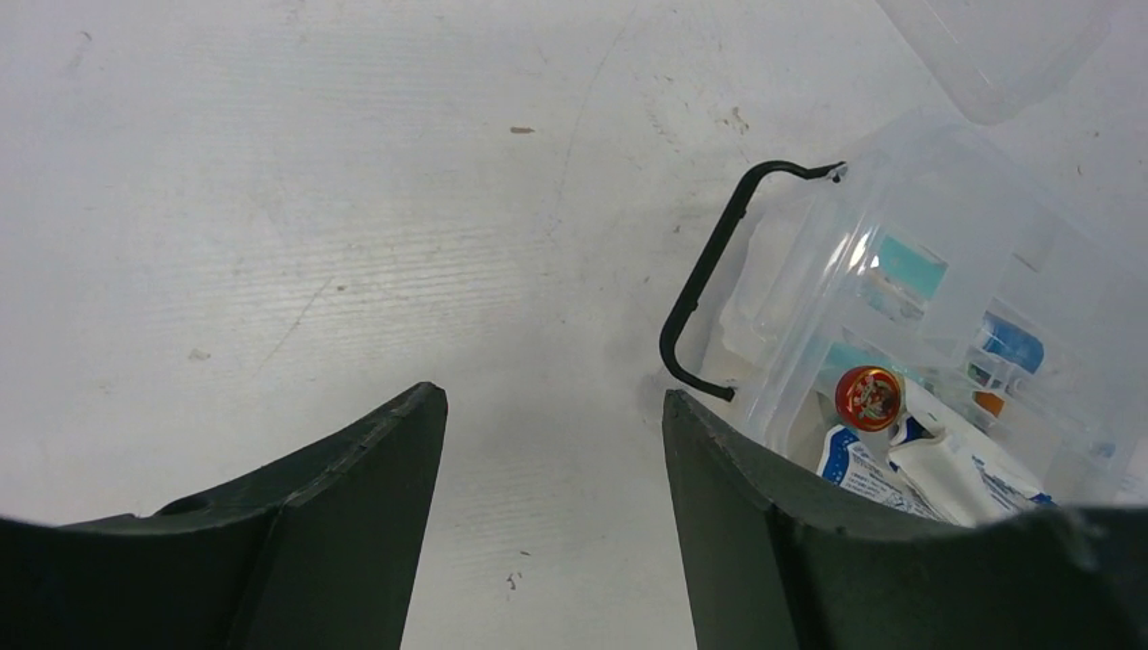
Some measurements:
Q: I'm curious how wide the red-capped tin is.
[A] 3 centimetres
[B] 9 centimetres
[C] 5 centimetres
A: [A] 3 centimetres
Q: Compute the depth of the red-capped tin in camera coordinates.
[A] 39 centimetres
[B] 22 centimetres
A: [B] 22 centimetres
